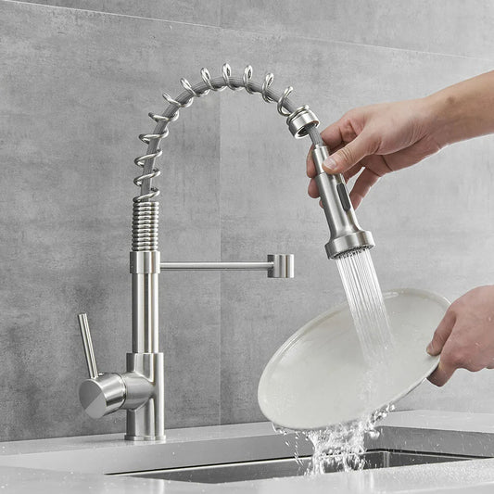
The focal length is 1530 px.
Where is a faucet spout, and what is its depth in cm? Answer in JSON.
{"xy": [148, 259], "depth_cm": 176.2}
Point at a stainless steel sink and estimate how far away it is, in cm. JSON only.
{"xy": [288, 466], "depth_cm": 180.4}
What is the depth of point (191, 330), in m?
1.912
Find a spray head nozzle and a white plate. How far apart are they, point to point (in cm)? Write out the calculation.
Spray head nozzle: pixel (338, 210), depth ≈ 158.6 cm
White plate: pixel (341, 366), depth ≈ 162.8 cm
Offset across the image ≈ 16.5 cm
Depth offset = 162.8 - 158.6 = 4.2 cm
Straight-line distance = √(offset across the image² + depth offset²) = √(16.5² + 4.2²) = 17.0 cm
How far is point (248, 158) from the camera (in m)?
1.969
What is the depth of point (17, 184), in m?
1.786
